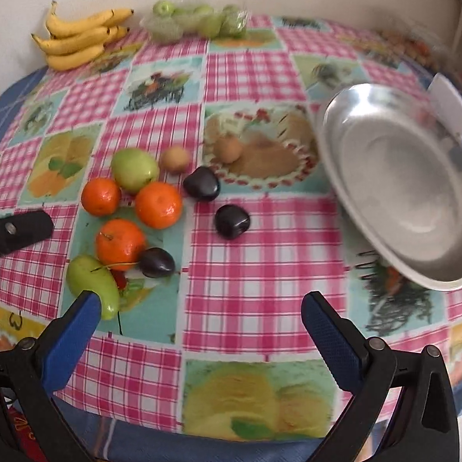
If a scanner swept across the photo starting from its left edge, which would it reach first, the dark cherry located at [231, 218] or the green fruit located at [82, 274]?
the green fruit
If a line-scan sensor read this frame column by column starting from the right edge, which would it capture first, the dark cherry located at [231, 218] or the green fruit located at [82, 274]?
the dark cherry
